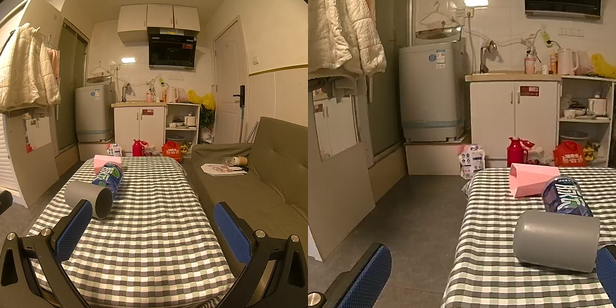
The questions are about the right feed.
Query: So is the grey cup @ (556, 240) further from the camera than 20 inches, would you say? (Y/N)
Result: N
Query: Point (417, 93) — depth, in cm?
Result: 193.0 centimetres
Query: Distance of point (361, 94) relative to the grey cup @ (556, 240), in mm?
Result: 1486 millimetres
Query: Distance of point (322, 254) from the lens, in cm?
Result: 103.2 centimetres
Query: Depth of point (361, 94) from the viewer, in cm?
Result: 145.7 centimetres
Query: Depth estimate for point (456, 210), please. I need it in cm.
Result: 148.0 centimetres
